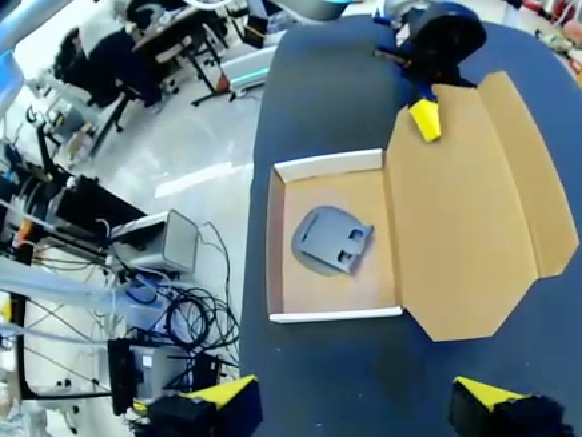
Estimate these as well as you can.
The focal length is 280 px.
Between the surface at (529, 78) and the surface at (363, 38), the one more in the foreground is the surface at (529, 78).
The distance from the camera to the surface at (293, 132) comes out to 0.44 m.
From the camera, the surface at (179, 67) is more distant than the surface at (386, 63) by 1.94 m.
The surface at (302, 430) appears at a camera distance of 0.26 m.
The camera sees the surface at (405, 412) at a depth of 0.23 m.
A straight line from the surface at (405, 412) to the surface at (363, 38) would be 0.69 m long.
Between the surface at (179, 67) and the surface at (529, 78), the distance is 2.89 m.
